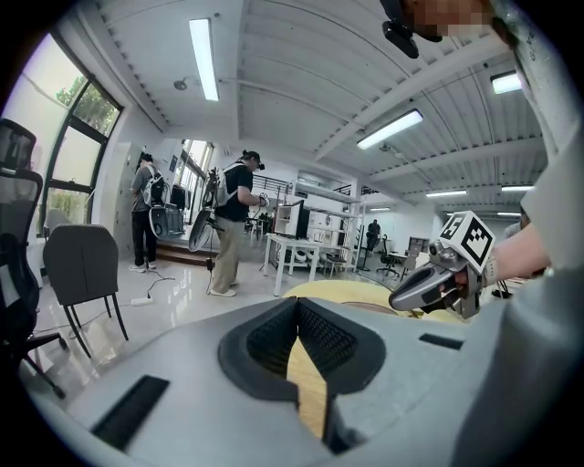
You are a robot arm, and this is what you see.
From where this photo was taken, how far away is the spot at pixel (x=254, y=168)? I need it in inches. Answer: The spot at pixel (x=254, y=168) sits about 58.9 in away.
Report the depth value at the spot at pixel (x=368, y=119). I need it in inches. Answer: It's about 61.2 in away.
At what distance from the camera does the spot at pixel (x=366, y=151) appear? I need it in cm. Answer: I'd say 266.2 cm.
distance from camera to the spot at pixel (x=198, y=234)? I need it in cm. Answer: About 123.2 cm.
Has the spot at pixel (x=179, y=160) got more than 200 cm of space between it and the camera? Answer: yes
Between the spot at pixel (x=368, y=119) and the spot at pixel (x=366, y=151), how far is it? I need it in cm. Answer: Just about 124.1 cm.
